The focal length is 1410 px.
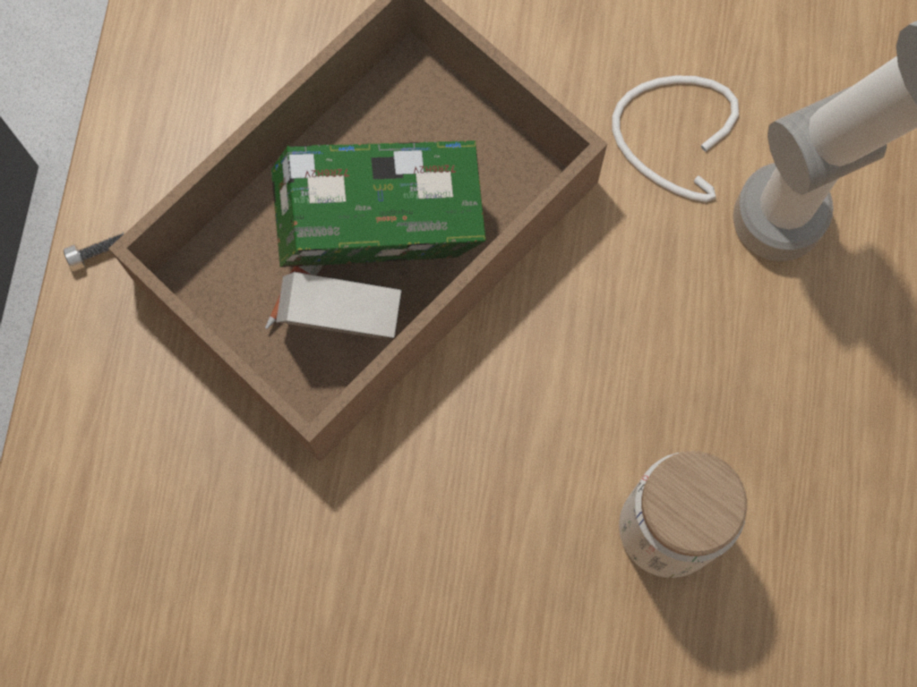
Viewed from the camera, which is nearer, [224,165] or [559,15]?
[224,165]

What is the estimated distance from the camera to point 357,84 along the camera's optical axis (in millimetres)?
1098

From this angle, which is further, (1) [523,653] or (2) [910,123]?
(1) [523,653]

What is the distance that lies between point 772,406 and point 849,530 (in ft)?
0.341

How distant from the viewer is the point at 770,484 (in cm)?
101.8

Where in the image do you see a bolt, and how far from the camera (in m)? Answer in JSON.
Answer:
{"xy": [88, 252], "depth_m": 1.053}

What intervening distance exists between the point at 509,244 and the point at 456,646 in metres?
0.285

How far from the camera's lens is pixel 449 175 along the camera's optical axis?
98.8cm

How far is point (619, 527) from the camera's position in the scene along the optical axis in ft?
3.291

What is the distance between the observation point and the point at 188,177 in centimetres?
100.1

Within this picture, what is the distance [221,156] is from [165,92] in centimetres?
12.9

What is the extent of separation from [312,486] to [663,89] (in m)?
0.410

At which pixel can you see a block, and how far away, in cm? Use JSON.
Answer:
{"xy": [338, 305], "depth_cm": 98.3}

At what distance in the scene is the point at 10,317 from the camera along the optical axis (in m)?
1.890

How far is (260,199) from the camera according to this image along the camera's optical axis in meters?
1.073

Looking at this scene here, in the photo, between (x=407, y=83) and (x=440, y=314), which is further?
(x=407, y=83)

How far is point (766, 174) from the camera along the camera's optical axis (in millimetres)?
1042

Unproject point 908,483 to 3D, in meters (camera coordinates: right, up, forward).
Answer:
(0.325, -0.101, 1.017)

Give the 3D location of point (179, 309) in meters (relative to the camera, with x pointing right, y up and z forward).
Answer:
(-0.193, 0.023, 0.976)
